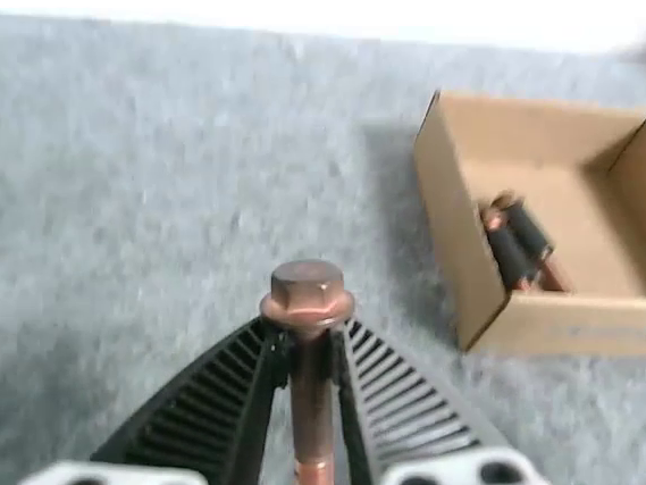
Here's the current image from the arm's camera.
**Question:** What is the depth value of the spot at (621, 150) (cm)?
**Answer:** approximately 35.5 centimetres

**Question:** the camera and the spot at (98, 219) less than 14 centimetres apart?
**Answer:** nope

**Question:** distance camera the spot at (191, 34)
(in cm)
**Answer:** approximately 39.0 centimetres

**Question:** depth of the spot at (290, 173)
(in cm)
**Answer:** approximately 31.6 centimetres

